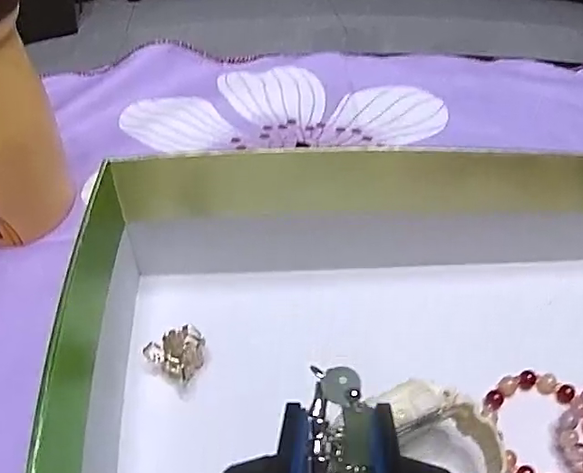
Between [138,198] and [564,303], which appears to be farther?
[564,303]

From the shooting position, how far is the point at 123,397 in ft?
0.722

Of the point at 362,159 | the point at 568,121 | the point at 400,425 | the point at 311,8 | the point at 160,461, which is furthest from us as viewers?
the point at 311,8

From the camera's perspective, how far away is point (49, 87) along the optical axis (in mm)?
399

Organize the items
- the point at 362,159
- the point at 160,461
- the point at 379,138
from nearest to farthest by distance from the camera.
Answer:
the point at 160,461 → the point at 362,159 → the point at 379,138

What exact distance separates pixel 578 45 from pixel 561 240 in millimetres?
1583

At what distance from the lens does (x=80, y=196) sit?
315mm

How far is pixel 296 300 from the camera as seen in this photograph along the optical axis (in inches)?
10.13

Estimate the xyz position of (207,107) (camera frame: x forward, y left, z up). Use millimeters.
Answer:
(374, 58, 89)

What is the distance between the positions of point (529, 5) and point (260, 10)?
3.058ft

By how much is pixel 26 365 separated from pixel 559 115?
1.286 feet

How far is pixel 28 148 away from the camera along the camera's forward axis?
260 mm

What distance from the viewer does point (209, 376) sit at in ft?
0.750

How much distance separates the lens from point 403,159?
222 mm

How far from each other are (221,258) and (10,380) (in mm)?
115

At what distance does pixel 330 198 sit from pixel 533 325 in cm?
11.5

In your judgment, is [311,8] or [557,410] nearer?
[557,410]

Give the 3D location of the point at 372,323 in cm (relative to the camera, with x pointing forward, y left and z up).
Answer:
(24.8, -3.6, -3.9)

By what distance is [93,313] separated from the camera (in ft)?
0.634

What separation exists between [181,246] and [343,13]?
1.468m

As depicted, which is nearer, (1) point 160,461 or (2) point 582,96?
(1) point 160,461

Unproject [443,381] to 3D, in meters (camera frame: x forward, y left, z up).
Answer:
(0.227, -0.065, -0.062)

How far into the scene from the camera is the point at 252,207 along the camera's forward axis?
0.778 feet
